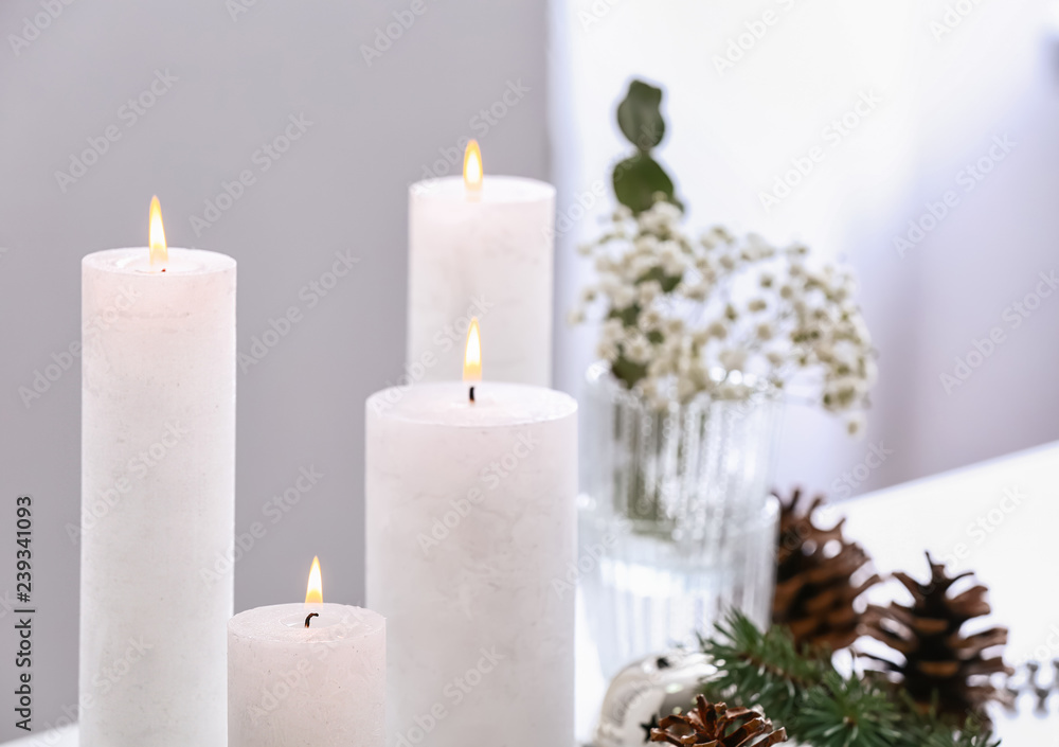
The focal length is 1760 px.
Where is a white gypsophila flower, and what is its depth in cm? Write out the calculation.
Pixel: (723, 314)
Endpoints: (581, 250), (874, 354)
Size in pixels = √((874 - 581)² + (354 - 250)²) = 311 px
Real size ≈ 14.5 cm
Distance from the camera = focal length × real size / size in pixels = 1760 × 14.5 / 311 = 82.1 cm
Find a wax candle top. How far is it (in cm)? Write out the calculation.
Pixel: (477, 411)
Endpoints: (366, 405), (576, 405)
Size in pixels = 576 - 366 = 210 px
Real size ≈ 7.6 cm
Distance from the camera = focal length × real size / size in pixels = 1760 × 7.6 / 210 = 63.7 cm
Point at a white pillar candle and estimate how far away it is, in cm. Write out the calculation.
Pixel: (480, 277)
Endpoints: (476, 145), (490, 378)
Size in pixels = √((490 - 476)² + (378 - 145)²) = 233 px
Real size ≈ 9.6 cm
Distance from the camera = focal length × real size / size in pixels = 1760 × 9.6 / 233 = 72.5 cm
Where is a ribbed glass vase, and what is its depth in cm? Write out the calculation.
Pixel: (672, 515)
Endpoints: (653, 651), (689, 403)
Size in pixels = √((689 - 653)² + (651 - 403)²) = 251 px
Real size ≈ 11.7 cm
Distance from the camera = focal length × real size / size in pixels = 1760 × 11.7 / 251 = 82.0 cm
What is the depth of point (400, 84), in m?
1.00
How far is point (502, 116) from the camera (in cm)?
109.1
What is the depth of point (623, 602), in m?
0.83
